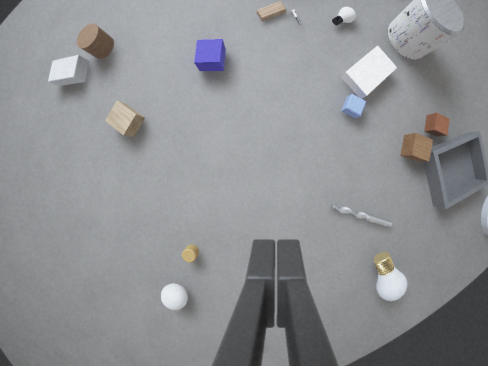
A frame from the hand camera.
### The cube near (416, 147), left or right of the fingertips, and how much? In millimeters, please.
Right: 193 millimeters.

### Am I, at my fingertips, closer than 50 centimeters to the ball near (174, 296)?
Yes.

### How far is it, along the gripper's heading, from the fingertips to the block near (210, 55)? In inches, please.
Approx. 8.2 inches.

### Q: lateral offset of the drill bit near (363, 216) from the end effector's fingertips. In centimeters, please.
Right: 12.3 centimeters.

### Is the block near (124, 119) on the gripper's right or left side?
Left.

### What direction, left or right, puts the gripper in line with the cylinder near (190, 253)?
Left.

